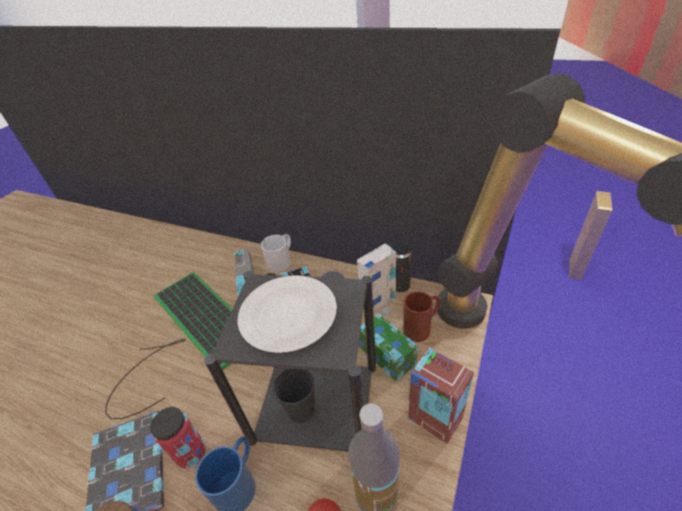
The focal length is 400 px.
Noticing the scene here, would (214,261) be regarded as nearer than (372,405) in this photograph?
No

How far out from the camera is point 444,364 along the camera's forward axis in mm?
718

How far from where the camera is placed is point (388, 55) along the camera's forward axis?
88.9 centimetres

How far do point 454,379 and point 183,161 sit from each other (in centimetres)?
113.4

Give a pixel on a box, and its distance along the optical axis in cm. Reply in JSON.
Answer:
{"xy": [380, 273], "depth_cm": 97.6}

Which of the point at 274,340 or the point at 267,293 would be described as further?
the point at 267,293

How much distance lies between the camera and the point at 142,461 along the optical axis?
2.589 ft

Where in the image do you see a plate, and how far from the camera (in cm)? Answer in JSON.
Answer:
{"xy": [286, 313], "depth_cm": 67.6}

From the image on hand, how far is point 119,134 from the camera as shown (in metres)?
1.41

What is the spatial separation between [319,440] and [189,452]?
0.804 ft

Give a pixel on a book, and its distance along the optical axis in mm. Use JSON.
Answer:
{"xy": [126, 467], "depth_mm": 783}

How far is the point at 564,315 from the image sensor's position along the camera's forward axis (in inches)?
67.81

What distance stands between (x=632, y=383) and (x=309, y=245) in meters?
1.28

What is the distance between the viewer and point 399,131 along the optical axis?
99.5 centimetres

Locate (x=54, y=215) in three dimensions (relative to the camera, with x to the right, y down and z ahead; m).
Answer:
(-1.088, -0.151, 1.528)

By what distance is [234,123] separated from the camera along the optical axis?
1.18 m

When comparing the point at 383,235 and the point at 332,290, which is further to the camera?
the point at 383,235

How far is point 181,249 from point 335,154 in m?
0.60

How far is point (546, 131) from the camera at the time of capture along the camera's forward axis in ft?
1.89

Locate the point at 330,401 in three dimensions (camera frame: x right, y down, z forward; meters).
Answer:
(-0.023, 0.312, 0.858)
